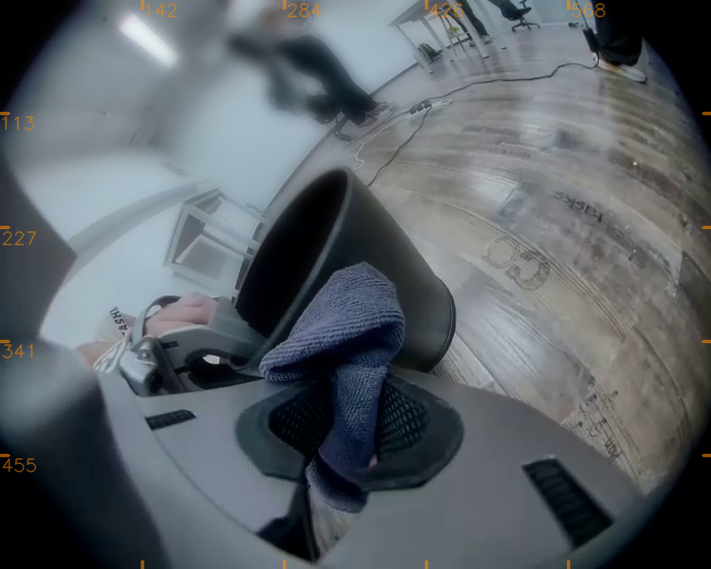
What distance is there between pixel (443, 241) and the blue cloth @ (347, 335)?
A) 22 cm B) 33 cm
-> B)
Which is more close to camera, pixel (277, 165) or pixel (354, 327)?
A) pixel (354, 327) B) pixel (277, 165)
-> A)
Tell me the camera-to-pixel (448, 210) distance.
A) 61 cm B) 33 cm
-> B)
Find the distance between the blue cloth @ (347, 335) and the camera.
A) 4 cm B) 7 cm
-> B)
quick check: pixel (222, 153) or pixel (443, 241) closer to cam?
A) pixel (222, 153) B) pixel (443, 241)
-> B)
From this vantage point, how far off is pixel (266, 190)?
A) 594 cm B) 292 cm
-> B)
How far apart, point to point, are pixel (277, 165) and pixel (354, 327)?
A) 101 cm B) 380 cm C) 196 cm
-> B)
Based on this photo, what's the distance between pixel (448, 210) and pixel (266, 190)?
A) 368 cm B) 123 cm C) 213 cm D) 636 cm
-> A)
